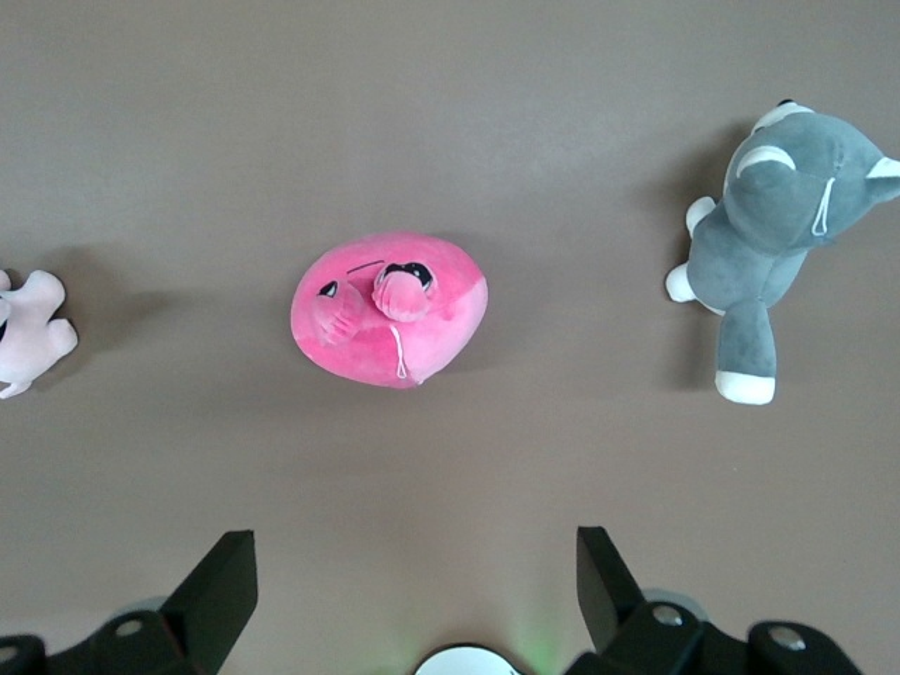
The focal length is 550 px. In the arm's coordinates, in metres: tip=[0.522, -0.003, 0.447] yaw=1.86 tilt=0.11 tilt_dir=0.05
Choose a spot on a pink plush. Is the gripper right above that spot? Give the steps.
Pink plush: pixel (388, 305)
Spot straight below the gripper: (447, 324)
Offset right in the image ~ -0.043 m
Offset up in the image ~ 0.026 m
Image right, in the arm's axes = (cos(yaw), sin(yaw)) = (cos(1.86), sin(1.86)) = (-0.285, 0.958)
Image up, in the arm's axes = (-sin(yaw), cos(yaw)) = (-0.958, -0.285)
Move = offset right * image right + offset up * image up = -0.043 * (-0.285, 0.958) + 0.026 * (-0.958, -0.285) = (-0.013, -0.049) m
Target = tip + move = (0.522, -0.003) + (-0.013, -0.049) = (0.509, -0.052) m
Length of the move = sqrt((-0.013)**2 + (-0.049)**2) = 0.051 m
Lined up (within 0.02 m)? 0.051 >= 0.02, so no
